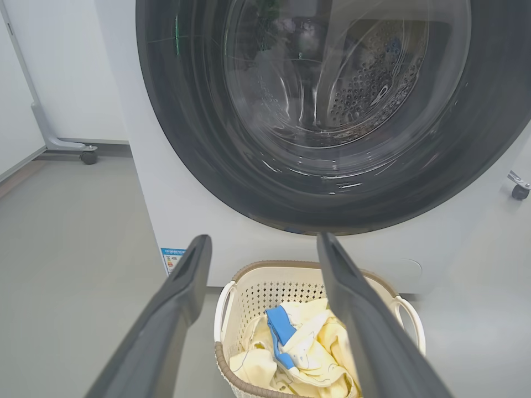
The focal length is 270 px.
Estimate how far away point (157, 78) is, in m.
0.311
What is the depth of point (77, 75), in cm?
89.1
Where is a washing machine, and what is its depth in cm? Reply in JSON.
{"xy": [331, 115], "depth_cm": 40.3}
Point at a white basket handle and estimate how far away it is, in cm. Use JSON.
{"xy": [225, 300], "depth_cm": 42.9}
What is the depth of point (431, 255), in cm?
49.7
